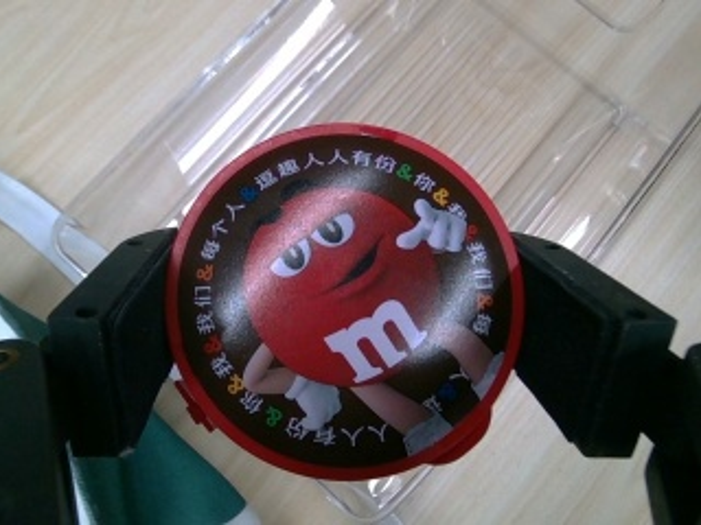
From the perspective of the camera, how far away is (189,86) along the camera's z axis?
0.26 m

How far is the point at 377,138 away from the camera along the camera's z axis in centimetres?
9.1

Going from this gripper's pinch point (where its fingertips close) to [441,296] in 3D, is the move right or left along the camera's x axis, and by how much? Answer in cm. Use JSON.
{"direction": "right", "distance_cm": 1.7}

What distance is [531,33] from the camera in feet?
0.95

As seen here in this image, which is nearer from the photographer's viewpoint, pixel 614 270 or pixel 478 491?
pixel 478 491

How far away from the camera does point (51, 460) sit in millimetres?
49

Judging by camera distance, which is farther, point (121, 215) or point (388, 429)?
point (121, 215)

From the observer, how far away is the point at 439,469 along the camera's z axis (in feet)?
0.81

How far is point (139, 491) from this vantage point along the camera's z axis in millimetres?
193

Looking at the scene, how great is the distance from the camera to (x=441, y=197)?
0.298 ft

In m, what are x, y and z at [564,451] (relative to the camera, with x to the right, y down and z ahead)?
(0.110, 0.098, 0.255)

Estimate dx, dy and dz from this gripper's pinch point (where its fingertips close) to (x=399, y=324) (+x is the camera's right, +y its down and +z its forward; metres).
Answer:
(0.009, 0.009, -0.024)

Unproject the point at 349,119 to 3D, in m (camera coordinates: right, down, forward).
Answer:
(-0.001, -0.080, 0.267)

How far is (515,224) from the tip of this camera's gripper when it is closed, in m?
0.18

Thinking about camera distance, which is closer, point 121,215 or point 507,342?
point 507,342

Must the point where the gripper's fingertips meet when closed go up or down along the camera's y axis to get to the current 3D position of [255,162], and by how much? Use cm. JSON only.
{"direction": "up", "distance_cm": 2.1}

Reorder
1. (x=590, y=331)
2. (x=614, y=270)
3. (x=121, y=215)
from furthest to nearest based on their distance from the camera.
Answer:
(x=614, y=270) → (x=121, y=215) → (x=590, y=331)

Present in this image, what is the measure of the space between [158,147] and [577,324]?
0.23m

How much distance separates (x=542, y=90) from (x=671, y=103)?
78 millimetres

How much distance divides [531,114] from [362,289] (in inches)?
9.31

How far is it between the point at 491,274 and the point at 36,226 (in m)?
0.24

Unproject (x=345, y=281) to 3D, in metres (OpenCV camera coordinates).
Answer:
(-0.001, 0.003, 0.087)

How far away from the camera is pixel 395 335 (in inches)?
3.44

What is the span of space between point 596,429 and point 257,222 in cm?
6.7

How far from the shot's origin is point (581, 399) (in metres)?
0.08

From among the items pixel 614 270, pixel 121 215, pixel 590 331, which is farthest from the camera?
pixel 614 270
